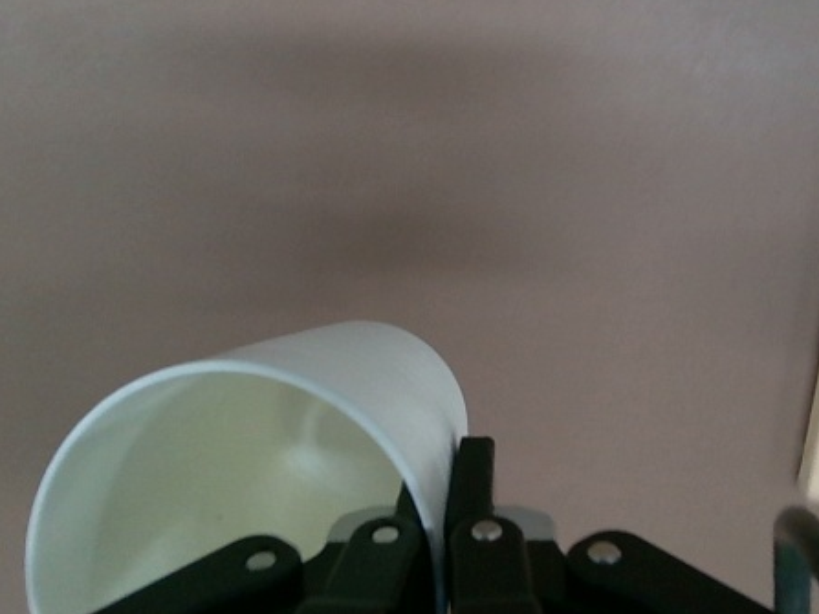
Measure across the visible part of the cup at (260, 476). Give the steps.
Actual size ≈ 7.7 cm
Edge pixels: (39, 488), (449, 466)
Size in pixels = √((449 − 39)² + (488 − 466)²) = 411 px
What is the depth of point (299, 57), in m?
0.38
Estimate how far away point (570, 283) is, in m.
0.40
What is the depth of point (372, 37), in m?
0.37
